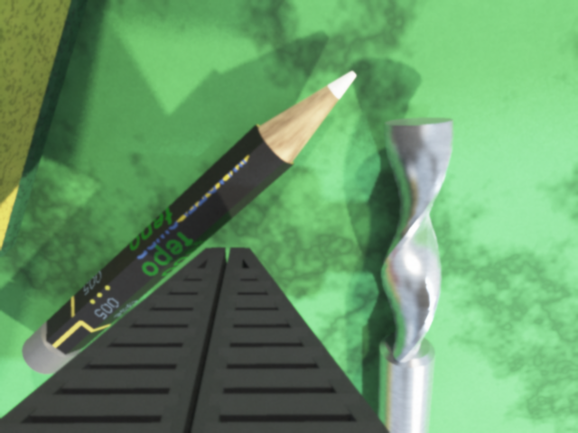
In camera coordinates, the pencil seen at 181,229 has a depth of 9.6 cm.
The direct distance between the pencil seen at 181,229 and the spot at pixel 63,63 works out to 3.8 cm.
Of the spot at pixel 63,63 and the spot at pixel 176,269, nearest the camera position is the spot at pixel 63,63.
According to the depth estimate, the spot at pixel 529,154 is 9.8 cm from the camera.
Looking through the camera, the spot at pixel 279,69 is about 9.2 cm away.
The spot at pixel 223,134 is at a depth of 9.8 cm.
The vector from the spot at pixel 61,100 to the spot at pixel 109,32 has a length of 1.8 cm.
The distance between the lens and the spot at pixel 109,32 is 9.0 cm.
